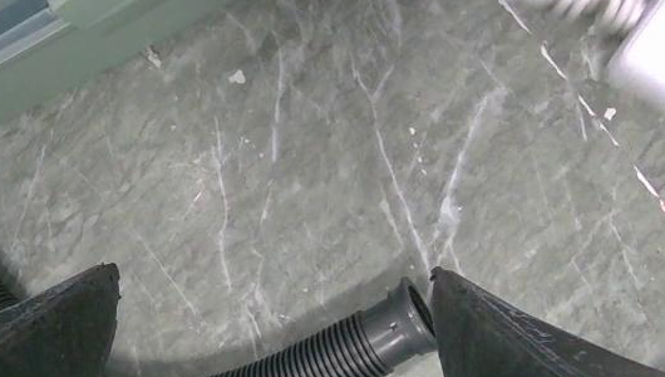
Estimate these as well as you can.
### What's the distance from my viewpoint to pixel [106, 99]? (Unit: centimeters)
42.9 centimeters.

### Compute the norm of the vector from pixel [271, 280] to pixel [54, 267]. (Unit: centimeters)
18.7 centimeters.

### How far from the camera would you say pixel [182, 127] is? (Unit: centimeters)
41.7 centimeters.

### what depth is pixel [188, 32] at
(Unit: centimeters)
42.0 centimeters.

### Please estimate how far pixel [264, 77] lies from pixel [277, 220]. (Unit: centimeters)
10.8 centimeters.

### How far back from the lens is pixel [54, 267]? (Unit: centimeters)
43.0 centimeters.

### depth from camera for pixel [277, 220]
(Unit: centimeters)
40.2 centimeters.

